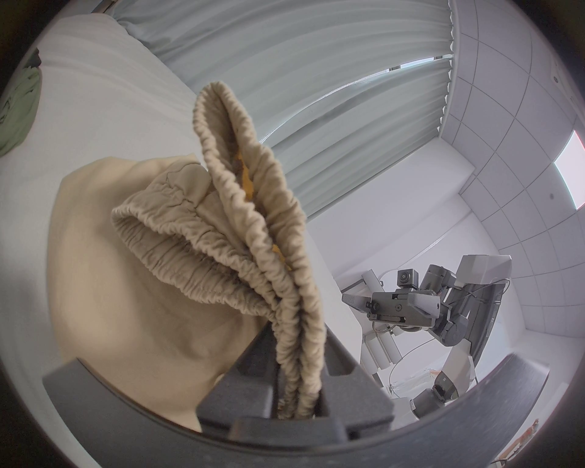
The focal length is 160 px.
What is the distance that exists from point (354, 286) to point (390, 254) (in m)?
0.798

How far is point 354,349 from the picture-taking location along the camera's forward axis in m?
0.555

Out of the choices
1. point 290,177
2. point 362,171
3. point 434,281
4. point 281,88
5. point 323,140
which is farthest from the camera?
point 362,171

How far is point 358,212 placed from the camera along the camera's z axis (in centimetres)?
207.3

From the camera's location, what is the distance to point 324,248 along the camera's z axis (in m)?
2.166

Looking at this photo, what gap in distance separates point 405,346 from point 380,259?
4.711 feet

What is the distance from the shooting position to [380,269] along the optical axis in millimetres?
2298

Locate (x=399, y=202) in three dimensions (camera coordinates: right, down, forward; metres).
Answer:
(1.463, -0.436, 1.888)

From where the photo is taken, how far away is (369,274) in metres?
2.090

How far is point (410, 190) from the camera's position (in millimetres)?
1843

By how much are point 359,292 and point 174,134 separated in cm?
250.3

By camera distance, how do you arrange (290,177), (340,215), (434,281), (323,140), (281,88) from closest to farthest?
(434,281)
(281,88)
(323,140)
(290,177)
(340,215)

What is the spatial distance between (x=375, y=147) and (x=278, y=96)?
1.276 meters

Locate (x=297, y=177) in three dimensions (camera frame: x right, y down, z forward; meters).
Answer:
(0.055, -0.590, 1.587)

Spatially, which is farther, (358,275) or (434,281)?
(358,275)

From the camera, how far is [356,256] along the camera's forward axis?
2089mm

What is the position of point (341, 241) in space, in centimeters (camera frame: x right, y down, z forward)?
(66.6, 9.7, 211.6)

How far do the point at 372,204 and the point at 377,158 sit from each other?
0.617 metres

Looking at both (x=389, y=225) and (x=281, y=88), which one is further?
(x=389, y=225)

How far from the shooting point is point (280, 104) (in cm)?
91.0

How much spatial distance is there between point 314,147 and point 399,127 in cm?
113.0

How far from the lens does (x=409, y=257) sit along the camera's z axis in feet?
7.157
